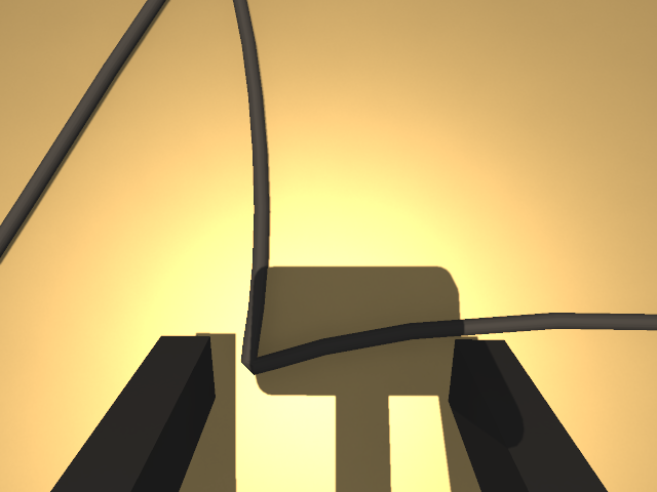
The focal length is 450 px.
**How far does pixel (620, 249) lie from the point of view of this shot? Answer in cm. Number only.**
13.1

**what is distance between pixel (68, 366) and pixel (416, 343)
Answer in cm. Number only.**
9.8

**What's the camera depth reading for pixel (68, 366)? Answer in cm. Number only.**
12.7

**Tell me the distance between the camera and pixel (39, 293). Answer in cm. Number only.**
13.1

**Can you estimate how far pixel (620, 249) is from pixel (428, 176)? Answer in cm. Number only.**
5.9

**Please tell me the depth of pixel (416, 343) as seen from the camera. Answer in cm. Number only.**
12.6

